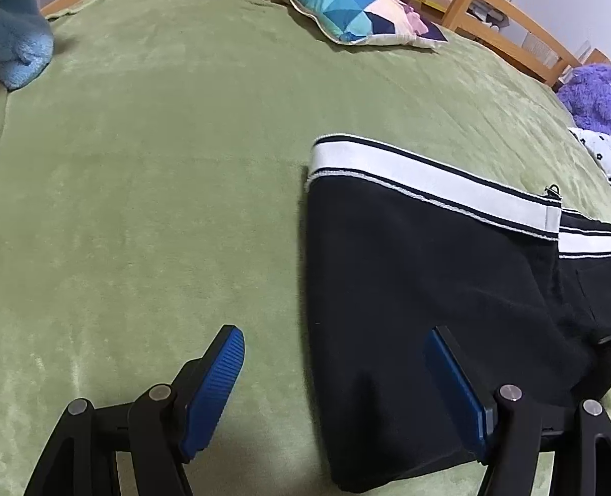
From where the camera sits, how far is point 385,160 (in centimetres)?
22.9

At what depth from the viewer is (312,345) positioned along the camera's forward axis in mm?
184

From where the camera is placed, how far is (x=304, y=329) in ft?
0.639

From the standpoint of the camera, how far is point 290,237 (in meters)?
0.230

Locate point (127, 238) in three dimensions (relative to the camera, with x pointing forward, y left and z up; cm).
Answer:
(19.7, 12.9, 0.7)

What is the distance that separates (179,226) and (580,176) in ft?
2.774

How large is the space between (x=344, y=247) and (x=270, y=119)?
0.179m

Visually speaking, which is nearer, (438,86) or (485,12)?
(438,86)

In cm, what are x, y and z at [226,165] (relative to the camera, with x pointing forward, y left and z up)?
(25.4, 6.9, 7.0)

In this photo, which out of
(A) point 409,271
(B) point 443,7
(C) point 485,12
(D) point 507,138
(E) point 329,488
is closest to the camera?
(E) point 329,488

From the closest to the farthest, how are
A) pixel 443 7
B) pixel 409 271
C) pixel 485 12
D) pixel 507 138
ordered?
pixel 409 271 < pixel 507 138 < pixel 443 7 < pixel 485 12

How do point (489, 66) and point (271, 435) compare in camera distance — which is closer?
point (271, 435)

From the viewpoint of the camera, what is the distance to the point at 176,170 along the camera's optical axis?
239 mm

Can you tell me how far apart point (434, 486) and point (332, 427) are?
91 mm

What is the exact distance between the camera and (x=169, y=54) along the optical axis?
1.123ft

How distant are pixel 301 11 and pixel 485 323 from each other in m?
0.614

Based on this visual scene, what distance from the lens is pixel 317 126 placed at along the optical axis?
31.4cm

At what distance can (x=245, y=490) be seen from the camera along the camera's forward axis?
0.132 metres

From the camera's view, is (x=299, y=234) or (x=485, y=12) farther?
(x=485, y=12)

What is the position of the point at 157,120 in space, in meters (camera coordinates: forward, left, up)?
(0.267, 0.152, 0.127)

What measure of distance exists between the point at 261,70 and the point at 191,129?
0.154m

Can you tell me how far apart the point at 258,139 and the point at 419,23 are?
54.9 cm

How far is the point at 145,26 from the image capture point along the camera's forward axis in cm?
38.4
